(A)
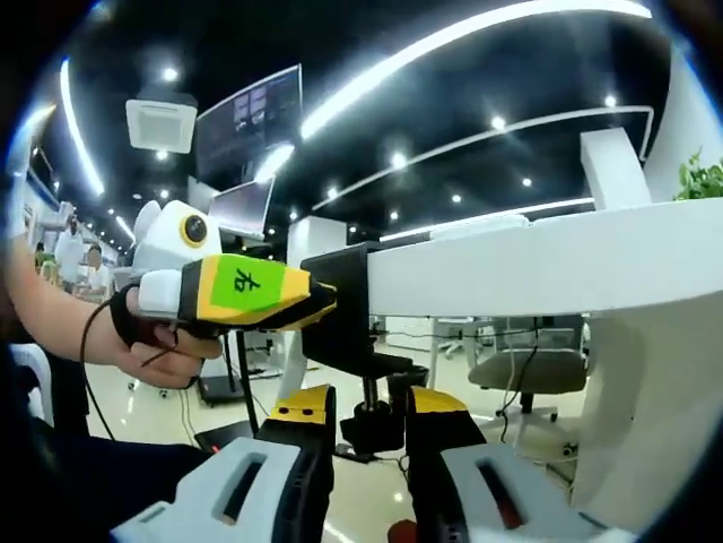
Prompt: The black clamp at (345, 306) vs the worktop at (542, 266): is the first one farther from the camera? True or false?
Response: True

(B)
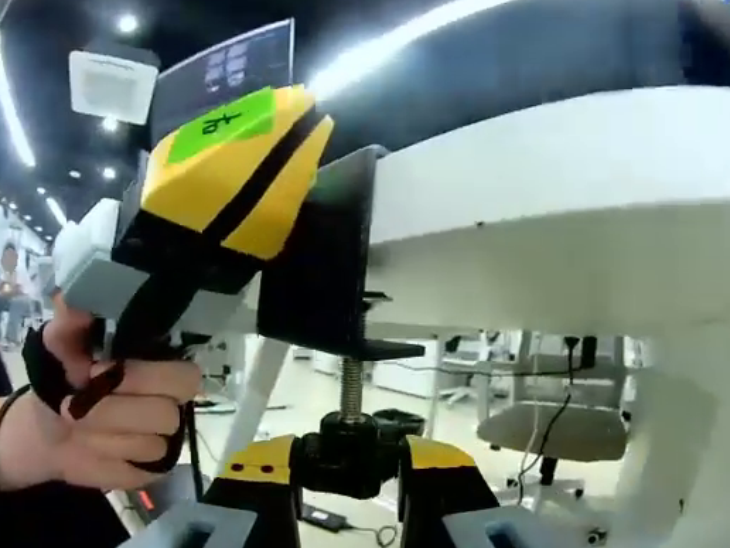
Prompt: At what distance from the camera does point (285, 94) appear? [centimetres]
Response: About 6.4 cm

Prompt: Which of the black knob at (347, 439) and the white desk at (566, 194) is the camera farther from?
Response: The black knob

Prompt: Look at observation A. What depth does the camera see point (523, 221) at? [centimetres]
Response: About 79.2 cm

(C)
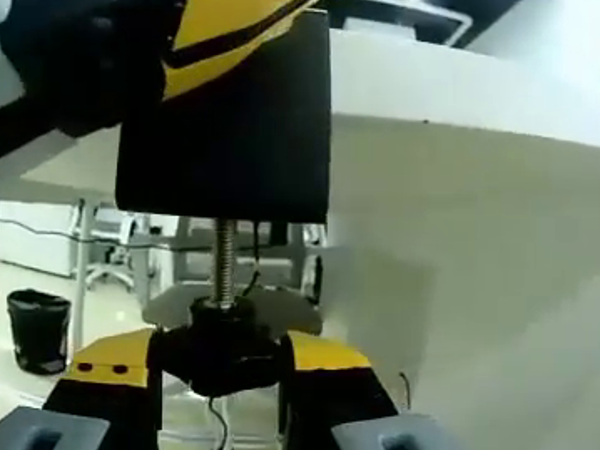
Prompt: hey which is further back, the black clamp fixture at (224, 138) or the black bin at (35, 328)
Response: The black bin

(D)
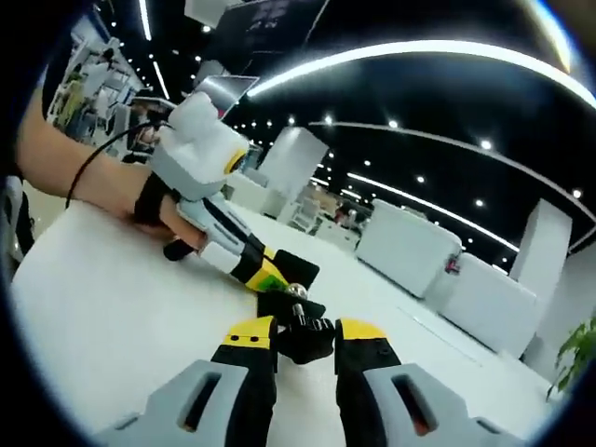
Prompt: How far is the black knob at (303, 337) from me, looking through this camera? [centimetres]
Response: About 10.4 cm

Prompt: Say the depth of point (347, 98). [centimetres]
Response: About 296.7 cm

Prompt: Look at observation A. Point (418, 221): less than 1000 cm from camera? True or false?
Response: True

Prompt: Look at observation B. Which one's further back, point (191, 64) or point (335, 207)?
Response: Point (191, 64)

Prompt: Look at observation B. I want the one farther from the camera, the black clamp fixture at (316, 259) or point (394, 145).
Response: Point (394, 145)

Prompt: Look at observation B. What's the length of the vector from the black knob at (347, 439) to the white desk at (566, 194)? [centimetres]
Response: About 9.0 cm

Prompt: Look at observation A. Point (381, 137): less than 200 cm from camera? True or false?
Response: False

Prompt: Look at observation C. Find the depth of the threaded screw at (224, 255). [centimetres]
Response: About 9.6 cm

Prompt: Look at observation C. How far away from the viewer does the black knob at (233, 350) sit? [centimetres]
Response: About 9.5 cm

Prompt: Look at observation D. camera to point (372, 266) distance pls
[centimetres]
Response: About 86.6 cm

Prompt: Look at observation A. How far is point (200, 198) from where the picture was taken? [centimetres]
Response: About 126.6 cm

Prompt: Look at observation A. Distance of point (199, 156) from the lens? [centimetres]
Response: About 78.8 cm

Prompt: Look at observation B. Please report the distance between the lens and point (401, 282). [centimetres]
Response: About 10.0 cm

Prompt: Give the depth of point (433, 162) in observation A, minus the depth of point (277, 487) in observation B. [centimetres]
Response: 357.8 cm

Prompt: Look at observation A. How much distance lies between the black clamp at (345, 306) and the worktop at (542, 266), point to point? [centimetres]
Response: About 7.6 cm

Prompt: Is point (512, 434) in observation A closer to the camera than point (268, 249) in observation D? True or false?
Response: False

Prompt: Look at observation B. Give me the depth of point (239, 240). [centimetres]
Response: About 8.4 cm

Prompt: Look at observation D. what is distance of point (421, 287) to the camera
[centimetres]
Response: About 64.1 cm

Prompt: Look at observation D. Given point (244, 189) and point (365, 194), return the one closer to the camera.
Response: Point (244, 189)

